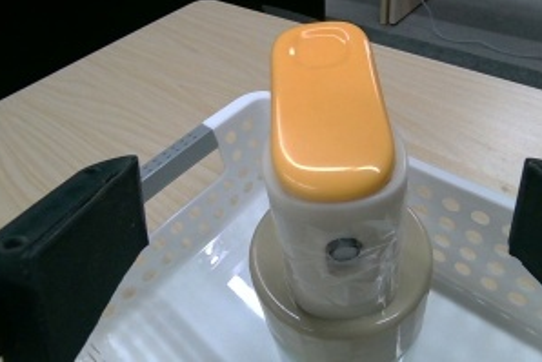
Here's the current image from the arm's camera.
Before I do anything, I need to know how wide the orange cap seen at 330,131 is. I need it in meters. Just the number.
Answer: 0.026
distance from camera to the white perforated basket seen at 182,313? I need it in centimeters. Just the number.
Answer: 23.1
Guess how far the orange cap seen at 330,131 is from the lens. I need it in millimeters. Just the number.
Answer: 85
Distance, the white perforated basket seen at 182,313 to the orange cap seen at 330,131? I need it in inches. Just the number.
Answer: 7.5
